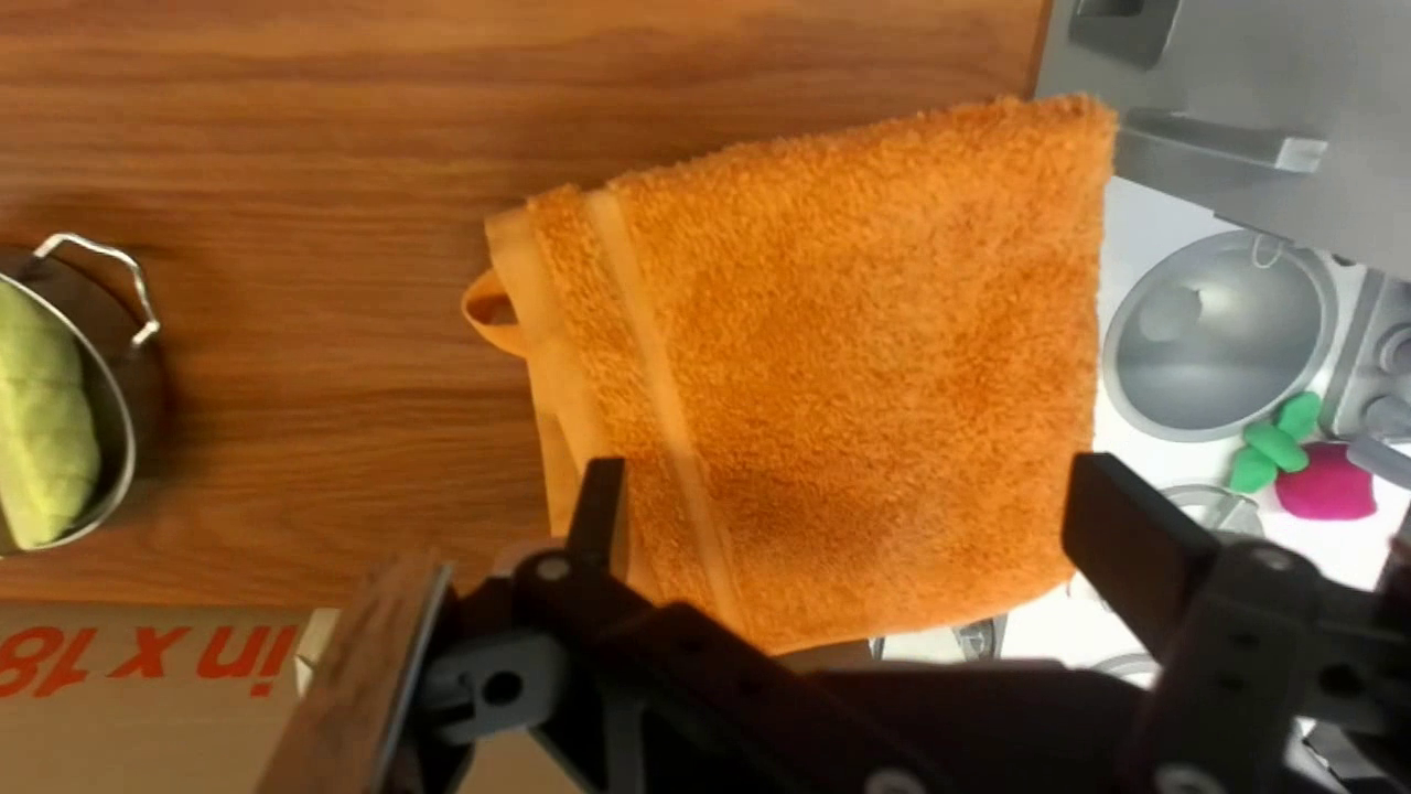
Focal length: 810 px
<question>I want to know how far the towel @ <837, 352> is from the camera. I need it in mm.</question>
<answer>252</answer>
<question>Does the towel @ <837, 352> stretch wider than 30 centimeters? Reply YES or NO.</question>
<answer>NO.</answer>
